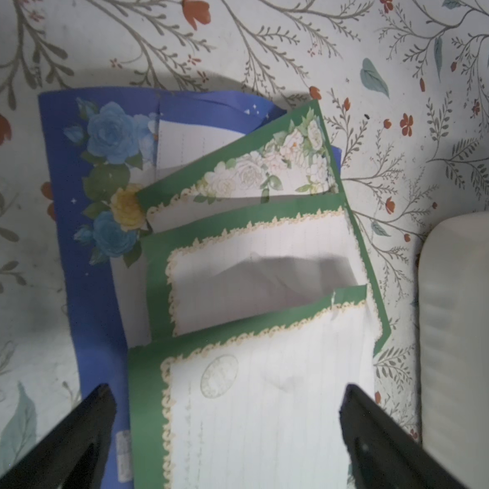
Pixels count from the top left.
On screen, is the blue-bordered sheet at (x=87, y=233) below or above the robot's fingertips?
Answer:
Above
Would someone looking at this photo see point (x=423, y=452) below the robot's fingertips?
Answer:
Yes
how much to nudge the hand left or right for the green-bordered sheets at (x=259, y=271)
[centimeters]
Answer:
Right by 1.7cm
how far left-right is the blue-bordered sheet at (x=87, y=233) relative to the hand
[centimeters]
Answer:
Left by 5.7cm
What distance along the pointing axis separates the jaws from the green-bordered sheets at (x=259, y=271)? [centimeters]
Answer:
5.7cm
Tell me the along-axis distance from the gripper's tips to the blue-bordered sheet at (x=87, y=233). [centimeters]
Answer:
4.1cm
